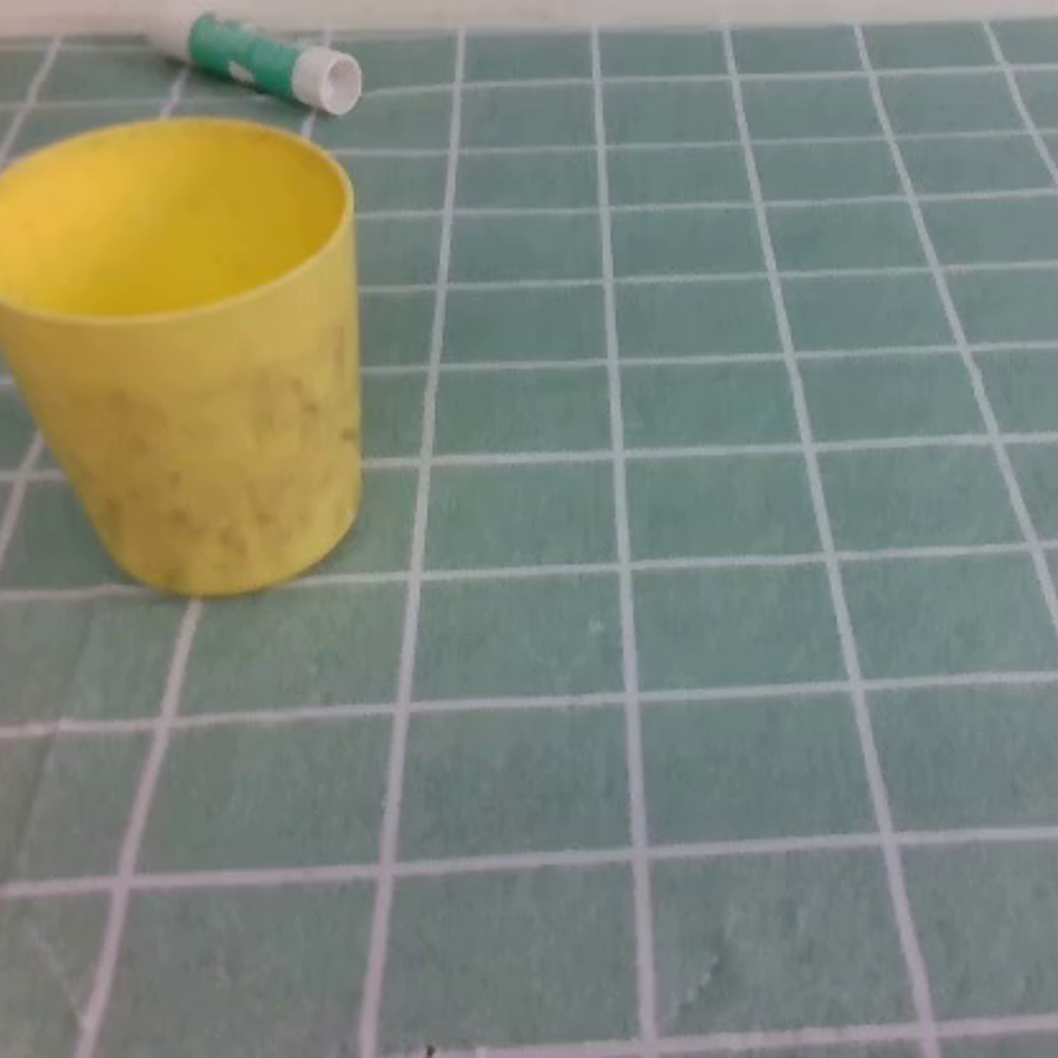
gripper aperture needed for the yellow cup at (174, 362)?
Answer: Just about 6.9 cm.
